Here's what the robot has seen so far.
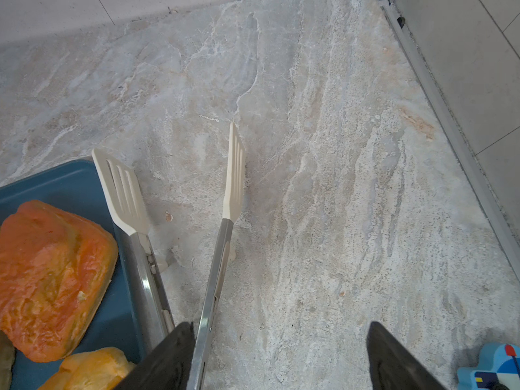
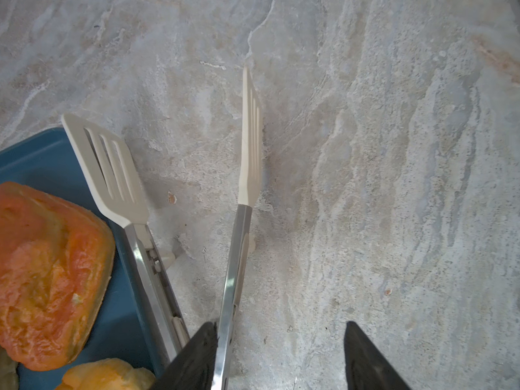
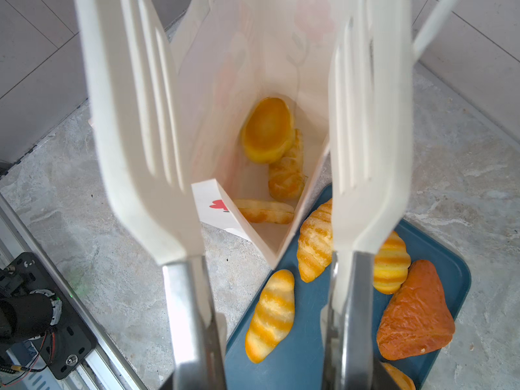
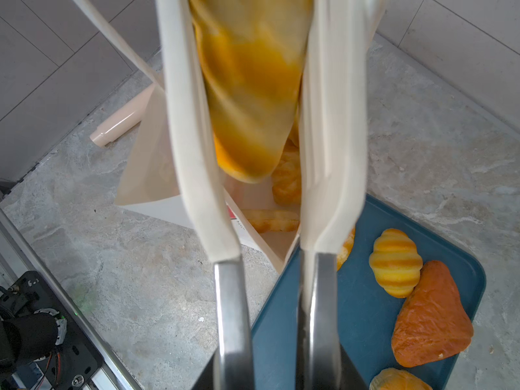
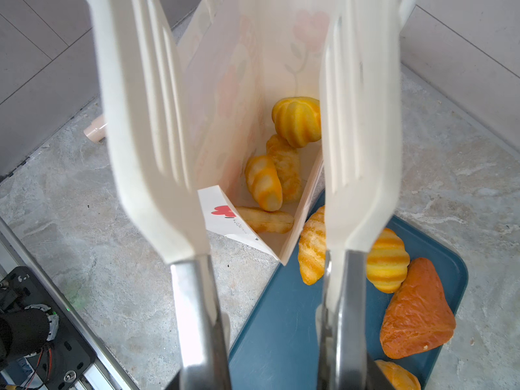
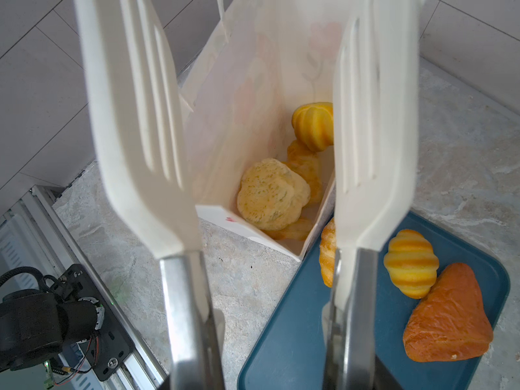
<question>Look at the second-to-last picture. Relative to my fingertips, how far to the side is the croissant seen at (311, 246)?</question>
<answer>I'd say 59 mm to the right.</answer>
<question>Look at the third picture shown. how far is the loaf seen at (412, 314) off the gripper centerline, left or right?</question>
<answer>About 197 mm to the right, I think.</answer>
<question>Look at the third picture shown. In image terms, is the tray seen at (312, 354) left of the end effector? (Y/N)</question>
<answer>N.</answer>
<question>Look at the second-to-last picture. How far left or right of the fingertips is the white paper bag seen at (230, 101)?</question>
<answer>43 mm to the left to line up with the white paper bag seen at (230, 101).</answer>
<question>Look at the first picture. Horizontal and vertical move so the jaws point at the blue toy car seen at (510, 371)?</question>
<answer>Move the gripper 199 mm to the right and 106 mm down.</answer>
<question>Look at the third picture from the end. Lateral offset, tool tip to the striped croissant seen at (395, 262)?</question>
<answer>171 mm to the right, roughly.</answer>
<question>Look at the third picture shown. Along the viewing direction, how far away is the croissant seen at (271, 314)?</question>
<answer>It's 320 mm away.</answer>
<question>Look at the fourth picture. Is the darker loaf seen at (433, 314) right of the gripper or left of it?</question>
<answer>The answer is right.</answer>
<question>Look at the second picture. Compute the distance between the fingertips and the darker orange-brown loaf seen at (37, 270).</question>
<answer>approx 179 mm</answer>
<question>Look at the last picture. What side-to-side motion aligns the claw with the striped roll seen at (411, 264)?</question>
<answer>Maybe 194 mm to the right.</answer>
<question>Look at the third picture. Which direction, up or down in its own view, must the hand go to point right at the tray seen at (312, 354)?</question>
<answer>That's a move down.</answer>
